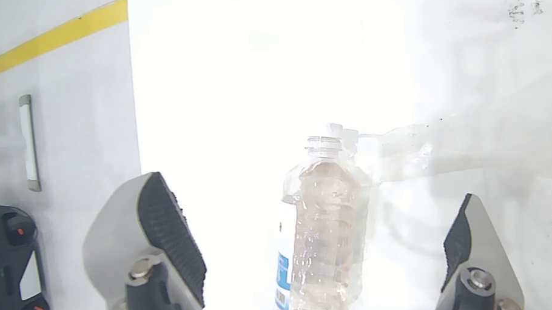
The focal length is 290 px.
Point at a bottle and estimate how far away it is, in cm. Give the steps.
Pixel: (350, 136)
Edges: (353, 130), (361, 292)
Size in pixels = sqrt((361 - 353)^2 + (292 - 130)^2) = 162 px
Actual size ≈ 15.4 cm
Depth = focal length * actual size / size in pixels = 290 * 15.4 / 162 = 27.6 cm
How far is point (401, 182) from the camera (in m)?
0.257
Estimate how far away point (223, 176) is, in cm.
31.4
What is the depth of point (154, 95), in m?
0.332
